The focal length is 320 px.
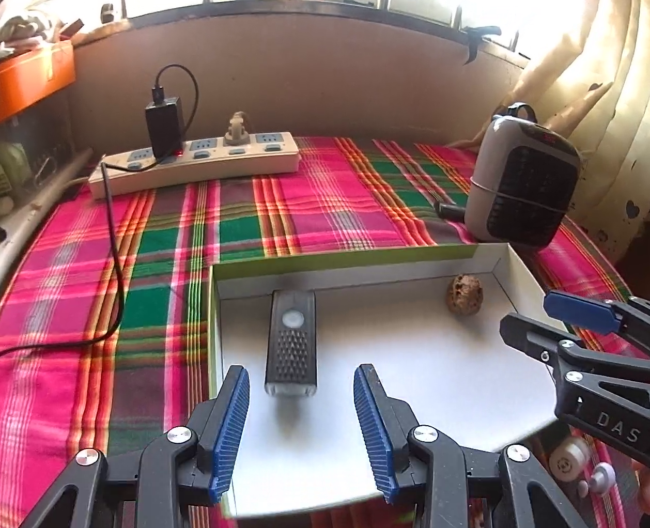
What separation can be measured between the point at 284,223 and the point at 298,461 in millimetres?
198

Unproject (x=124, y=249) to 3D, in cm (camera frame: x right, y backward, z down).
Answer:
(-17.7, -24.3, -1.7)

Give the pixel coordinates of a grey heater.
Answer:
(523, 184)

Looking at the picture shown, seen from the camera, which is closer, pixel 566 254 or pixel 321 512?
pixel 321 512

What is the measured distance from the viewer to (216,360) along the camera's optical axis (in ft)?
0.528

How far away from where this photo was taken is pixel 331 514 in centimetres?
12.2

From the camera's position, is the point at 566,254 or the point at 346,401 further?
the point at 566,254

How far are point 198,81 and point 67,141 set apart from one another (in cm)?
24.6

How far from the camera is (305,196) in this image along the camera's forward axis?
1.059 ft

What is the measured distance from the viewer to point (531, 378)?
7.42 inches

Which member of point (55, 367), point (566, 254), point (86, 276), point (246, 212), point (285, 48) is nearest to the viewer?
point (55, 367)

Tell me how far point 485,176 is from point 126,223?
1.131ft

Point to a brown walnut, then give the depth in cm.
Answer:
(464, 293), 21.0 cm

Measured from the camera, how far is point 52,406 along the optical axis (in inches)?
5.21

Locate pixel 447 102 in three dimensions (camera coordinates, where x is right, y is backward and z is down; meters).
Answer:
(0.224, -0.493, -0.294)

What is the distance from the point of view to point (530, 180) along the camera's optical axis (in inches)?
9.59

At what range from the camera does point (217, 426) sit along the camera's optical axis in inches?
2.96

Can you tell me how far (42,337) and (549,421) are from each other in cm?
37.7

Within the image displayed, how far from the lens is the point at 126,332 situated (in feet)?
0.601

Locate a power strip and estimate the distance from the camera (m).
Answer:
(197, 166), 0.322 m
